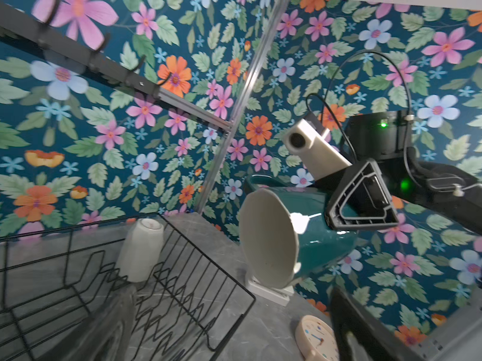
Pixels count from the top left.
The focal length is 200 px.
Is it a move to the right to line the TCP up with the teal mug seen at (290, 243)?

Yes

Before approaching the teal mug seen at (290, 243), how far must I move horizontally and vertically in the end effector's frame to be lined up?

0.046 m to the right, 0.022 m down

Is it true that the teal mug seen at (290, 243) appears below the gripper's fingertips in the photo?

No

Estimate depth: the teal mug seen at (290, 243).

0.157 m

